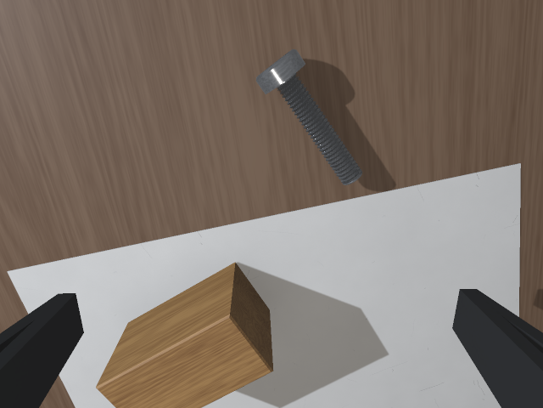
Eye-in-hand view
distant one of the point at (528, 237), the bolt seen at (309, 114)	the point at (528, 237)
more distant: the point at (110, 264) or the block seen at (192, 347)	the point at (110, 264)
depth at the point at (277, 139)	26 cm
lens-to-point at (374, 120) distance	26 cm
